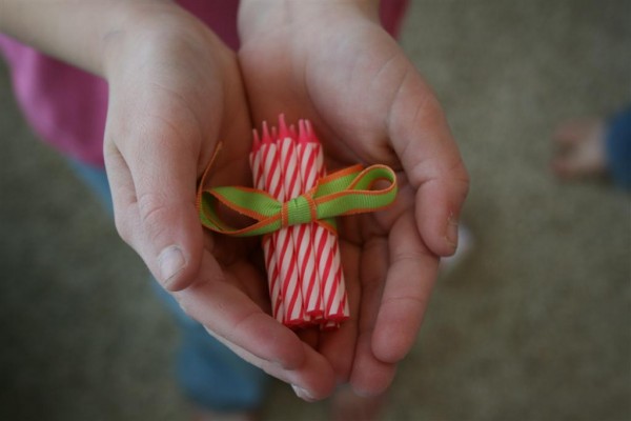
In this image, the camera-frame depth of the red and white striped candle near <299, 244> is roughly 0.270 meters.
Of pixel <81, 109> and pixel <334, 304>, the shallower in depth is pixel <334, 304>.
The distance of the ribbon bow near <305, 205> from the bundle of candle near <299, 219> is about 0.004 meters.
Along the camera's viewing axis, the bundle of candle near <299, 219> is 0.268 meters out.
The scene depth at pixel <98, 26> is 0.285 meters.
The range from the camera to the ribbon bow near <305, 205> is 0.267 meters.
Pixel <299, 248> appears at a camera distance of 0.270 meters.
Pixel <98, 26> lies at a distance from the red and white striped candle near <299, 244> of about 0.089 meters.
